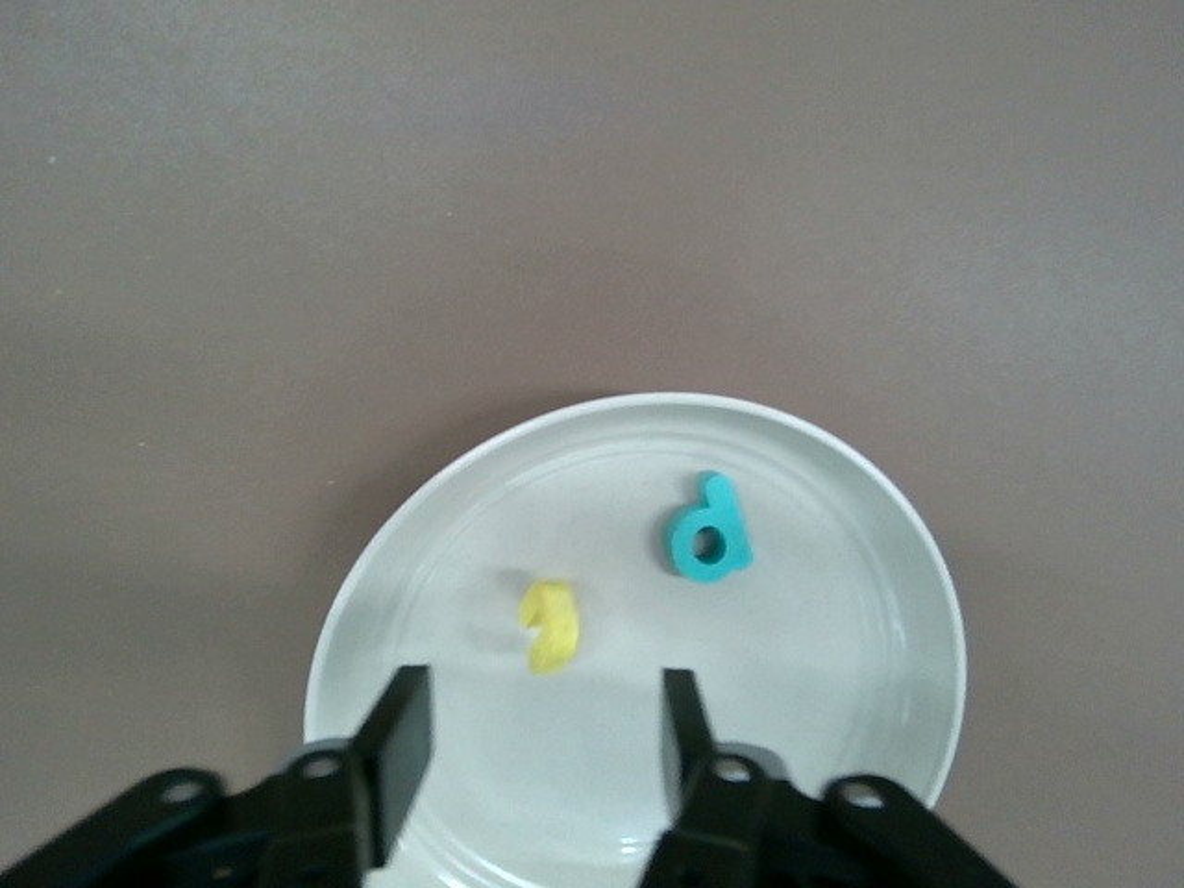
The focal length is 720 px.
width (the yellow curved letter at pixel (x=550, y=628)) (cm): 1.8
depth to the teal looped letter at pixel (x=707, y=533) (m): 0.221
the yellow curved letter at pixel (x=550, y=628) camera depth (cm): 21.4
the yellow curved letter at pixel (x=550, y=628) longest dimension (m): 0.029
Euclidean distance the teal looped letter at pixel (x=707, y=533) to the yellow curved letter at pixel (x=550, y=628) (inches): 2.2
